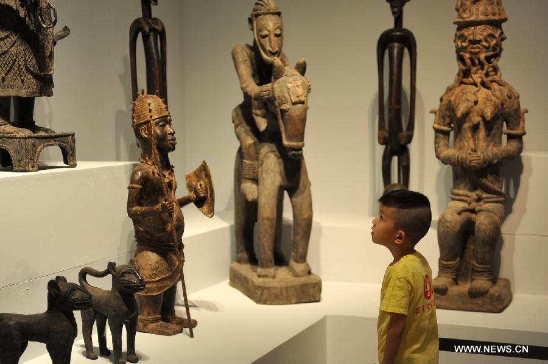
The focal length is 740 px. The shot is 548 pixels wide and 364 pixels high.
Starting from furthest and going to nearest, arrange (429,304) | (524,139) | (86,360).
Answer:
(524,139)
(86,360)
(429,304)

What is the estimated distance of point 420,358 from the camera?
8.32ft

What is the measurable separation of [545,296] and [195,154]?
9.09 feet

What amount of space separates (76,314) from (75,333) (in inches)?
26.6

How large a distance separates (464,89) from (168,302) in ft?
6.36

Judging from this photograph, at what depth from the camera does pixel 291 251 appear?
4.66m

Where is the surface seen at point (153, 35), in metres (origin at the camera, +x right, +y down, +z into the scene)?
(-0.70, -0.86, 4.34)

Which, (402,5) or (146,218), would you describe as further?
(402,5)

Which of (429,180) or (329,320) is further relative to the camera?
(429,180)

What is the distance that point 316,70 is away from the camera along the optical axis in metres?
5.30

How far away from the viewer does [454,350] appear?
3.45 meters

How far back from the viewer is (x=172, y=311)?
3766 mm

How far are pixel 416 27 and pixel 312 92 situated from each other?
0.85m

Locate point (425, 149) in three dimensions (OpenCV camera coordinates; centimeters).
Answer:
(104, -22, 511)

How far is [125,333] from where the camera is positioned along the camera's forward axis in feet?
11.8

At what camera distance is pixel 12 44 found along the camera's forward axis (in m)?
3.33

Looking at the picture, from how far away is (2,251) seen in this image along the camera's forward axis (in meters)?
3.06

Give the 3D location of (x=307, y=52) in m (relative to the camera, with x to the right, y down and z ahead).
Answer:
(0.24, -0.93, 5.30)

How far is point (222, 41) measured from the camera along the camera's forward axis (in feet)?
18.1

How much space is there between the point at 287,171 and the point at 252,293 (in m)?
0.71

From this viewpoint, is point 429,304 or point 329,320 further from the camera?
point 329,320

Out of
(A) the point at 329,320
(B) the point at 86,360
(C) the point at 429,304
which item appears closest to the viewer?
(C) the point at 429,304

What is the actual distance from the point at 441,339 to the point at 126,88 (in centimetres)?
270
